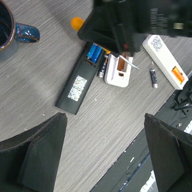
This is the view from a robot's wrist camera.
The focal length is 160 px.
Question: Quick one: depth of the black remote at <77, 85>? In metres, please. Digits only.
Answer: 0.267

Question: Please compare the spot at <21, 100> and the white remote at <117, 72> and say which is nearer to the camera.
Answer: spot at <21, 100>

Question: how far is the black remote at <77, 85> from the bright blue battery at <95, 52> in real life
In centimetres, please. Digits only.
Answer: 6.7

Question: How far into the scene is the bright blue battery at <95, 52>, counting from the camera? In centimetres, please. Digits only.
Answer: 27.8

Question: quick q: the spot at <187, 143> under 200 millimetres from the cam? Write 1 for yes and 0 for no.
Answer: 1

